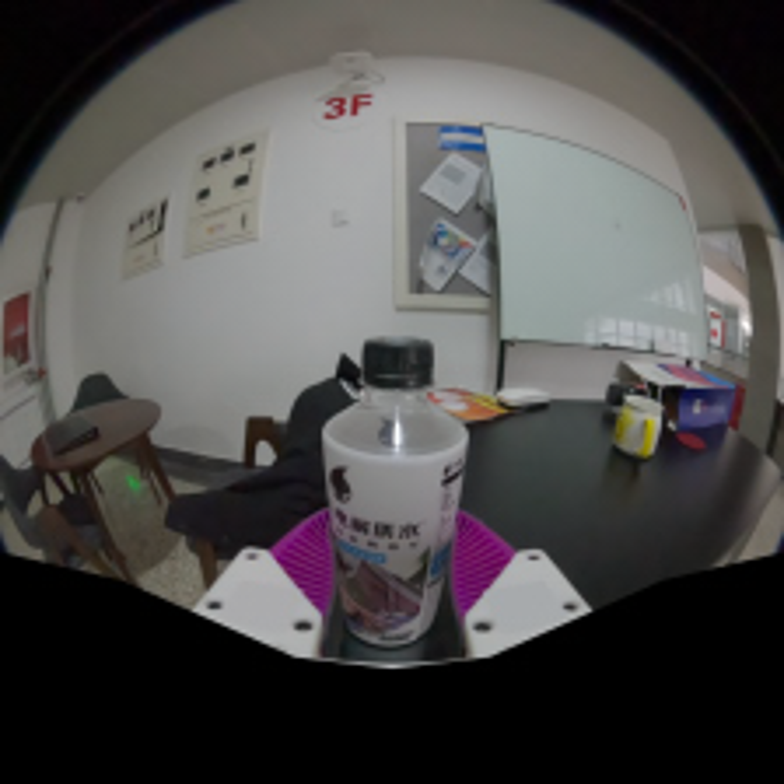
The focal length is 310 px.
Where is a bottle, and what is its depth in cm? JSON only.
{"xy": [393, 460], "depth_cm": 9.6}
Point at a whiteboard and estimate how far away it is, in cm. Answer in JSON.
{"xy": [596, 250], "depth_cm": 84.4}
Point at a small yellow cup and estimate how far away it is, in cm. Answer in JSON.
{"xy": [638, 428], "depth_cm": 35.3}
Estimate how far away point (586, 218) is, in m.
0.826
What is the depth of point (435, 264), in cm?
128.8
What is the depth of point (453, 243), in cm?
125.2
